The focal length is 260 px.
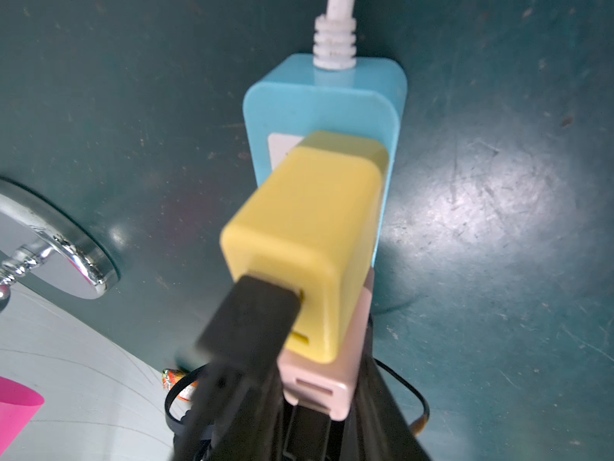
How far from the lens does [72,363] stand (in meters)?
0.484

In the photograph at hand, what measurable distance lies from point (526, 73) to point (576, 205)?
0.179 ft

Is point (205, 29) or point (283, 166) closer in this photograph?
point (283, 166)

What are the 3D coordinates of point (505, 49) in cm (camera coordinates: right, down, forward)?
(6.2, -5.2, 7.9)

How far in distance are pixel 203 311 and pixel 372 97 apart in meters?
0.267

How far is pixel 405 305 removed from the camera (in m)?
0.168

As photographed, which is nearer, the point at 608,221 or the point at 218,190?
the point at 608,221

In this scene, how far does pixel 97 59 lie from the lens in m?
0.128

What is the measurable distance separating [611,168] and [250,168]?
146 millimetres

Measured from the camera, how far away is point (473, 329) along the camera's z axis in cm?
16.0

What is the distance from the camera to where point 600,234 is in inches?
4.09

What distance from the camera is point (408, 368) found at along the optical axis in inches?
8.41

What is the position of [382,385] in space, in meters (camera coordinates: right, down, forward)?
(0.020, 0.038, 0.069)

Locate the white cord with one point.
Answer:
(335, 37)

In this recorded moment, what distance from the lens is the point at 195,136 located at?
0.138 m

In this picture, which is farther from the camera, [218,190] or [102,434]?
[102,434]

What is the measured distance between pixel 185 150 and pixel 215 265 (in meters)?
0.095

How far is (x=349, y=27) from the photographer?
3.20 inches

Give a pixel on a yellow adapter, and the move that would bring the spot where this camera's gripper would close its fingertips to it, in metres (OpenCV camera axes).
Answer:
(307, 248), offset (-0.001, -0.046, -0.040)
